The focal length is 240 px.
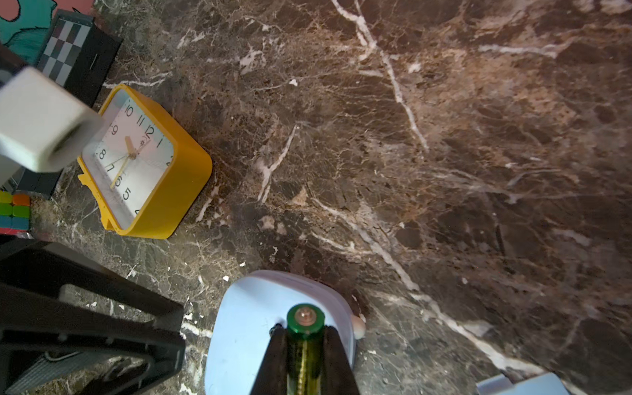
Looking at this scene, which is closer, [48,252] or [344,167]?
[48,252]

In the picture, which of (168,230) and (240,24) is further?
(240,24)

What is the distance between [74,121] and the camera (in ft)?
0.29

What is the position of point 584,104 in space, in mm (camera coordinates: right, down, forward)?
(155, -51, 152)

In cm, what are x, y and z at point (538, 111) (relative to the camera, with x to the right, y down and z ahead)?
(13.5, -4.9, 15.8)

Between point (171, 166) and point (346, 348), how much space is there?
0.609 feet

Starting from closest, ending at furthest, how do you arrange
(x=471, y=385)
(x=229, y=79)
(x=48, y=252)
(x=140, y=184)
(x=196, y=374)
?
(x=48, y=252), (x=471, y=385), (x=196, y=374), (x=140, y=184), (x=229, y=79)

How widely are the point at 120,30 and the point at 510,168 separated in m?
0.51

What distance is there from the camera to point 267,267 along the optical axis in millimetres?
199

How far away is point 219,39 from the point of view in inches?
10.66

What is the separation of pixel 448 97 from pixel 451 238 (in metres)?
0.09

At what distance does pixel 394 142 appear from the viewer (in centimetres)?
18.4

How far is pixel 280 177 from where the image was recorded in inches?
8.31

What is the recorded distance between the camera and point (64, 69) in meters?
0.31

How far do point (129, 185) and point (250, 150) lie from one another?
0.13 metres

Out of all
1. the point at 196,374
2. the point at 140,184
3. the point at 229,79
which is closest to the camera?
the point at 196,374

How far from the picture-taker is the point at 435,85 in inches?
7.17

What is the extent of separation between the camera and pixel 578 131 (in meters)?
0.15

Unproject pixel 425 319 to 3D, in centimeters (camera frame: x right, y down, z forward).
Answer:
(6.8, 7.1, 15.7)

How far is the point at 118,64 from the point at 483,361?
503 millimetres

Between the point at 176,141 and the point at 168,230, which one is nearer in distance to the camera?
the point at 176,141

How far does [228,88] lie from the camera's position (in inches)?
9.89

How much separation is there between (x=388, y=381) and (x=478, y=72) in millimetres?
199
